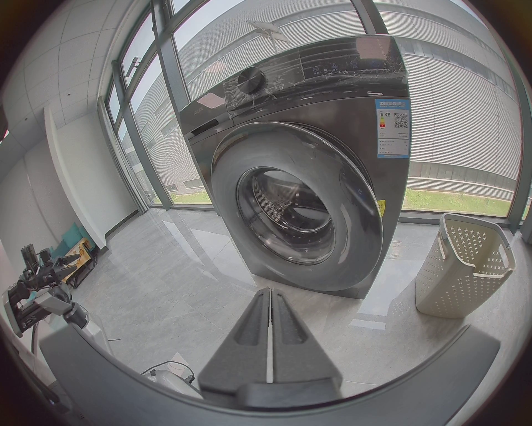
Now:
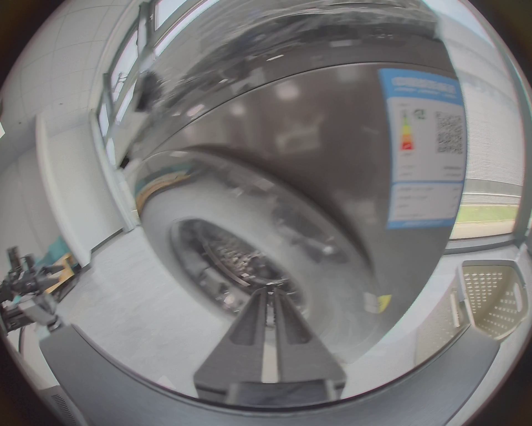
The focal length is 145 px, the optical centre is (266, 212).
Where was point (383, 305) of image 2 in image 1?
[382, 209]
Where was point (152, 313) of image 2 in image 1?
[182, 275]
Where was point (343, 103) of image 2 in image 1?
[360, 110]
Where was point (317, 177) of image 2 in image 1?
[349, 135]
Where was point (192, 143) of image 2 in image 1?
[289, 116]
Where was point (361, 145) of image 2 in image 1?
[365, 125]
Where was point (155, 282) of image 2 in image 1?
[181, 249]
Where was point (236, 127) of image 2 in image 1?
[318, 113]
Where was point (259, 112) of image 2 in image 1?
[329, 109]
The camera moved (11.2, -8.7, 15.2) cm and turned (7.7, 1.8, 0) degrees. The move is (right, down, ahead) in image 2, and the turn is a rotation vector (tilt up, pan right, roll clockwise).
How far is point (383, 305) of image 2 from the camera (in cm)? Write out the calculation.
Match in image 1: (382, 209)
Lens distortion: too large to triangulate
Depth ≈ 12.7 cm
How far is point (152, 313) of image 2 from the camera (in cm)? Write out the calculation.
Match in image 1: (182, 275)
Lens distortion: too large to triangulate
Depth ≈ 65.6 cm
